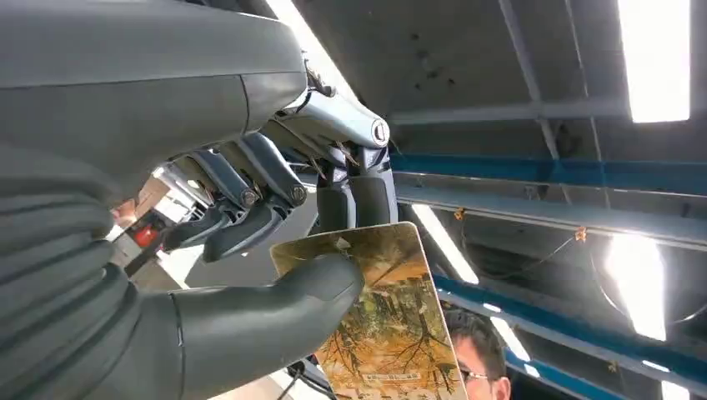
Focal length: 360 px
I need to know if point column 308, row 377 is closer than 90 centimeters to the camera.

Yep.

